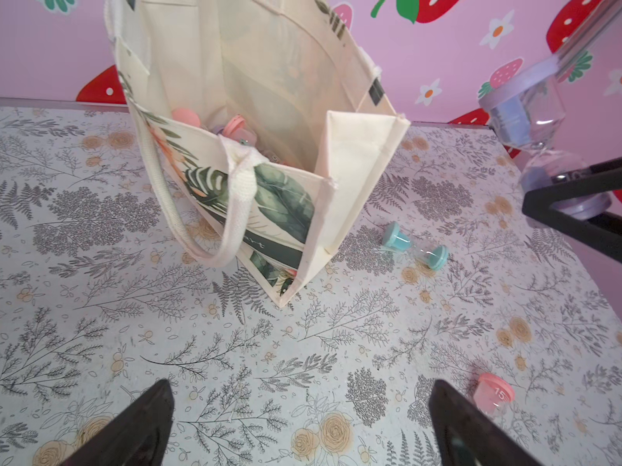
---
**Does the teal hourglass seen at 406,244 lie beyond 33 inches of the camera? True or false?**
false

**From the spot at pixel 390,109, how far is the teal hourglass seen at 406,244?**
about 10.4 inches

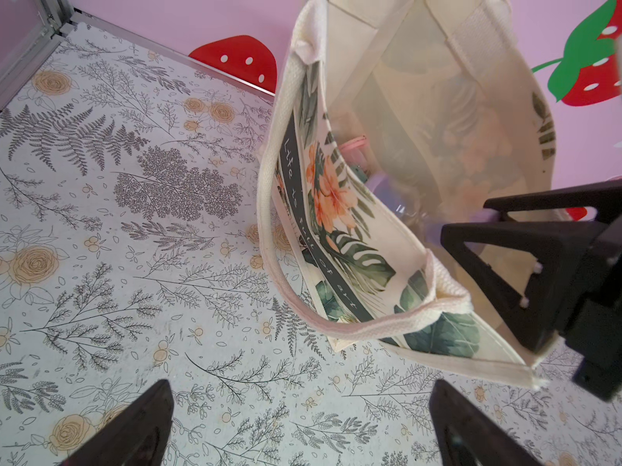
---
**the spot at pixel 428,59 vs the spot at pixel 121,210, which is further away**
the spot at pixel 121,210

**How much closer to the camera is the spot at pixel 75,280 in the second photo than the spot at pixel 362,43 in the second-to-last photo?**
8.8 inches

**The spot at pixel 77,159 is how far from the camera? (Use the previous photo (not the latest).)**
about 15.9 inches

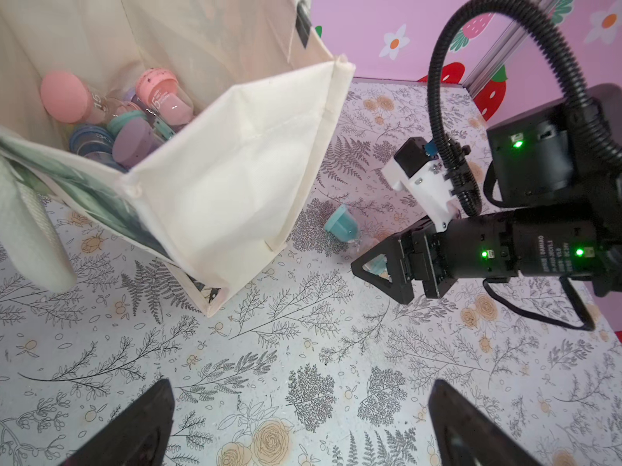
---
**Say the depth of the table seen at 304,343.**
about 12.3 inches

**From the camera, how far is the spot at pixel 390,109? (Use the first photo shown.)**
about 8.1 inches

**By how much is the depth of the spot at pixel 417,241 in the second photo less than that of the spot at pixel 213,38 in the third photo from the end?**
7.7 inches

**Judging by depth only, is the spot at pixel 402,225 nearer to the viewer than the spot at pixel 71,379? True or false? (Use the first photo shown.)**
false

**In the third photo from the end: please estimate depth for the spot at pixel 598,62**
about 21.9 inches

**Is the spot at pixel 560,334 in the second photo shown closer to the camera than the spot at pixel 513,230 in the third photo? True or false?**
true

